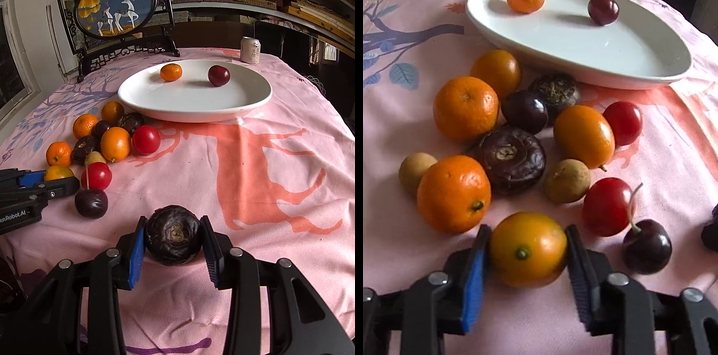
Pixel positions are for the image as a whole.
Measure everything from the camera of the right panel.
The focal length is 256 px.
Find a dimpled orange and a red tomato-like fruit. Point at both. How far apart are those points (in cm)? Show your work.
Dimpled orange: at (454, 193), depth ≈ 10.7 cm
Red tomato-like fruit: at (607, 206), depth ≈ 12.2 cm
Offset across the image ≈ 7.2 cm
Depth offset = 12.2 - 10.7 = 1.5 cm
Straight-line distance = √(offset across the image² + depth offset²) = √(7.2² + 1.5²) = 7.4 cm
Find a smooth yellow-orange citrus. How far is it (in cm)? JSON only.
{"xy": [527, 248], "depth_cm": 9.6}
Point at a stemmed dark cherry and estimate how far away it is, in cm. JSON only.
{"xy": [646, 245], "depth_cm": 11.2}
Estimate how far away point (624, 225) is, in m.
0.122
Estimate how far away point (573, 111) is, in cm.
14.7
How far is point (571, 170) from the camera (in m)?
0.133
